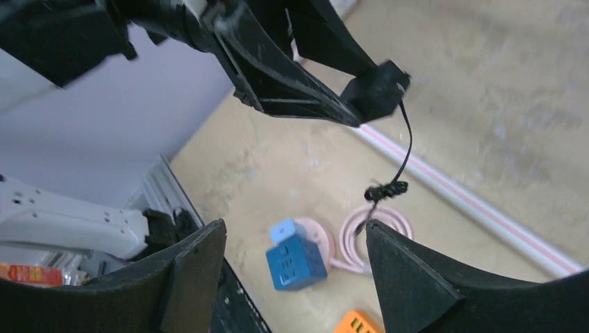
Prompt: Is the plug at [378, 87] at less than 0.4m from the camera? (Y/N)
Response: Y.

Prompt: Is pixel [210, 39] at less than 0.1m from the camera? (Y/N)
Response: N.

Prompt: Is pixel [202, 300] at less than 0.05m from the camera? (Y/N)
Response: N.

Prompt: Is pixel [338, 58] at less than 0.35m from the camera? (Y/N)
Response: Y.

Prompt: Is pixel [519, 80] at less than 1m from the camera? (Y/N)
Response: Y.

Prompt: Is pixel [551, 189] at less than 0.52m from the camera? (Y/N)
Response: Y.

